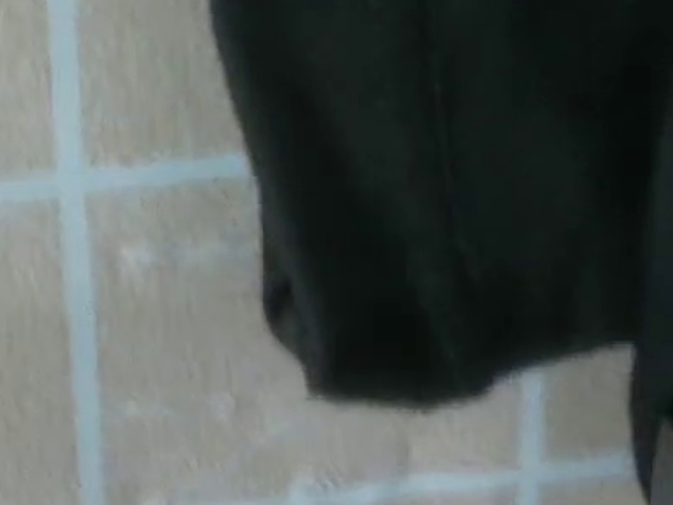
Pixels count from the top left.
(1) Find the shirt and give the pixel.
Solution: (374, 6)
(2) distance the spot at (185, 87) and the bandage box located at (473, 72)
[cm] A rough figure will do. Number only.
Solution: not in frame
